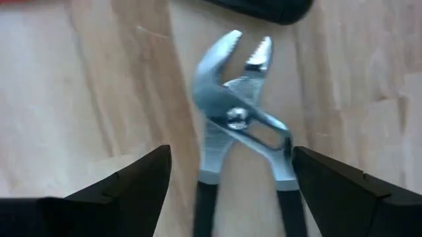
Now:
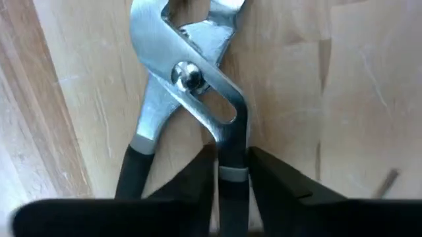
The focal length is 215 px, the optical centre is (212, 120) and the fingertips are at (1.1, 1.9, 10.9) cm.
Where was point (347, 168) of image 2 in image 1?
out of view
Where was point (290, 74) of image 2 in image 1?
[379, 122]
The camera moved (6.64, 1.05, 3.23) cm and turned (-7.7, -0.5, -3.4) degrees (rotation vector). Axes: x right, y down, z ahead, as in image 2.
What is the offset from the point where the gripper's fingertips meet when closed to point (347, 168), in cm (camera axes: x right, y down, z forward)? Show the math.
Match in image 1: out of view, so can't triangulate
Depth ≈ 10.3 cm
Right of the camera = (x - centre x) · depth / focal length = (347 - 212) · 10.3 / 215 = 6.5 cm
Down from the camera = (y - centre y) · depth / focal length = (168 - 120) · 10.3 / 215 = 2.3 cm
From the fingertips = (right, down, depth) - fingertips = (6.5, 2.3, 10.3) - (1.1, 1.9, 10.9) = (5.4, 0.4, -0.6) cm
Is that point where the fingertips would close? no
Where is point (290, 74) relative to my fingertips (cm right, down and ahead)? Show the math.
Match in image 1: (379, 122)
Lens distortion: small
Corrected for the turn = (379, 122) rotated by (7.7, 0.5, 3.4) degrees = (383, 103)
Shift in x = 383 - 290 = 93 px
Pixels from centre = 383 - 212 = 171 px
Depth = (focal length · move right - pixels from centre · move ahead) / shift = (215 · 6.64 - 171 · 3.23) / 93 = (1427.6 - 552.33) / 93 = 875.27 / 93 = 9.4 cm
Right of the camera = (x - centre x) · depth / focal length = (290 - 212) · 9.4 / 215 = 3.4 cm
Down from the camera = (y - centre y) · depth / focal length = (74 - 120) · 9.4 / 215 = -2.0 cm
From the fingertips = (right, down, depth) - fingertips = (3.4, -2.0, 9.4) - (1.1, 1.9, 10.9) = (2.3, -3.9, -1.5) cm
Is that point where the fingertips would close? no
